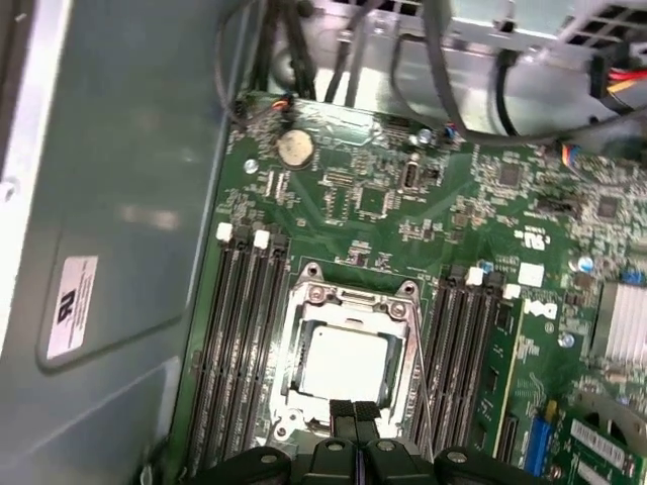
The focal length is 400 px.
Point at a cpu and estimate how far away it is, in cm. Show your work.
Location: (345, 363)
Opposite edges: (306, 358), (383, 373)
Apparent span = sqrt((383 - 306)^2 + (373 - 358)^2) = 78 px
Actual span ≈ 4.3 cm
Distance from the camera = focal length * actual span / apparent span = 400 * 4.3 / 78 = 22.1 cm
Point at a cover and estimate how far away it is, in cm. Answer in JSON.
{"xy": [355, 296], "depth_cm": 22.2}
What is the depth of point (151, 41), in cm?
13.5
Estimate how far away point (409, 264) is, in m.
0.228
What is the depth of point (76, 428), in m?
0.139
